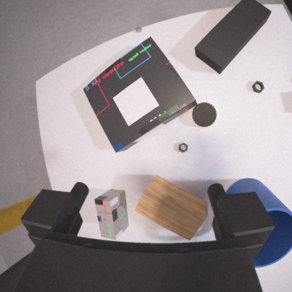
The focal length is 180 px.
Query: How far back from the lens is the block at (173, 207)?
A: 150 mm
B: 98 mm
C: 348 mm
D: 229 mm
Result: D
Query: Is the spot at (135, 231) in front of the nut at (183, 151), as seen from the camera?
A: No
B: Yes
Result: A
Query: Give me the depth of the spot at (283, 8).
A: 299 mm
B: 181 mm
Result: B
